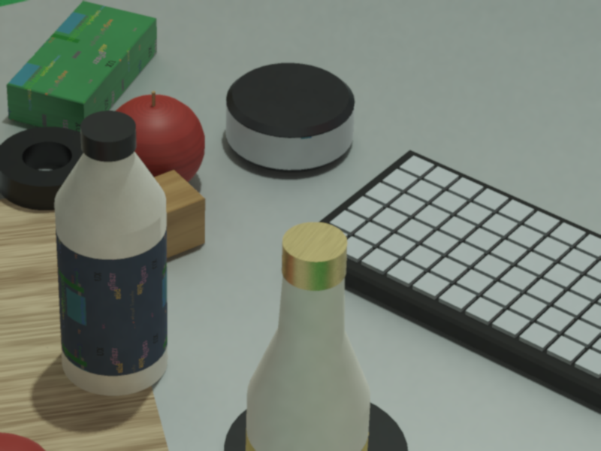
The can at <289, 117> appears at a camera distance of 1.46 m.
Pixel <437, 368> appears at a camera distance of 1.32 m.
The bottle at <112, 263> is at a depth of 1.24 m.
